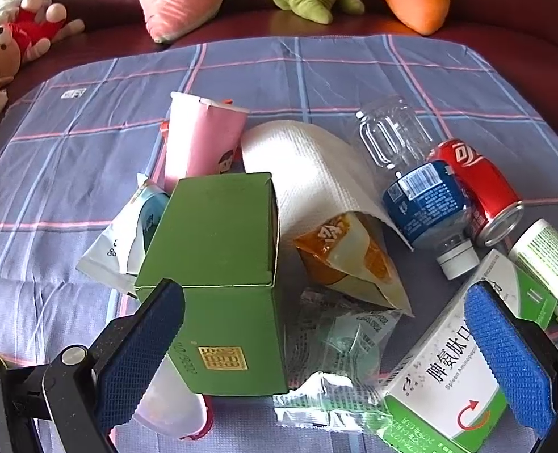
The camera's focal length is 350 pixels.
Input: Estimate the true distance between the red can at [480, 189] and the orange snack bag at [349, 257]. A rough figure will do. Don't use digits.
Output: Fourteen centimetres.
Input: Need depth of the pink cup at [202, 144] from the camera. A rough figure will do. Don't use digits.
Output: Twenty-seven centimetres.
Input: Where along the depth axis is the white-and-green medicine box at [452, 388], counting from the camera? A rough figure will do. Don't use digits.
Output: Eighteen centimetres.
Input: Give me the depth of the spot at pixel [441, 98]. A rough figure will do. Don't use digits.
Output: Forty-three centimetres.
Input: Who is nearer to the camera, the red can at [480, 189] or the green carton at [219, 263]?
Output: The green carton.
